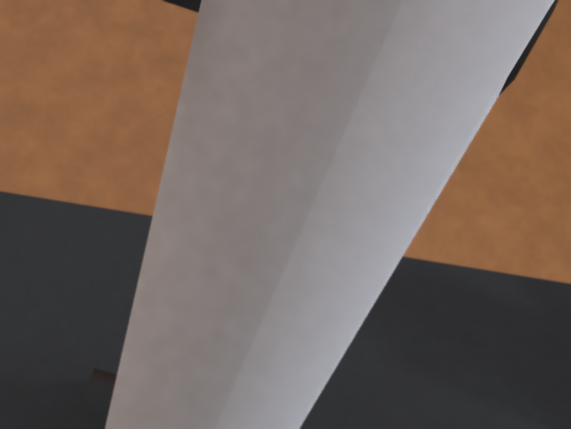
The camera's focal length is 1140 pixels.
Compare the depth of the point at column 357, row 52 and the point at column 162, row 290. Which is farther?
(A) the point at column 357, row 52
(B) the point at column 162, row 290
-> (B)
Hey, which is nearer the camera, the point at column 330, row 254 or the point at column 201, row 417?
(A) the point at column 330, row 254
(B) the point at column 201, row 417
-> (A)
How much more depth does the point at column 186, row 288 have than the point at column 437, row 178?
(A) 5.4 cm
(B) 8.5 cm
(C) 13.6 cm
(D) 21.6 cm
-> (A)
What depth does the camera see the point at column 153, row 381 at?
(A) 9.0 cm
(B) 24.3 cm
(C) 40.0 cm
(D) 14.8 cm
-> (C)
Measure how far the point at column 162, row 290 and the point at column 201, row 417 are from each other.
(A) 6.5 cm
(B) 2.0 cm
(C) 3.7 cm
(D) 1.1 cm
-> (A)
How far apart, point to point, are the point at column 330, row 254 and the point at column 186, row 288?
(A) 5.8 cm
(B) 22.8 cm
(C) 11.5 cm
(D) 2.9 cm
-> (A)
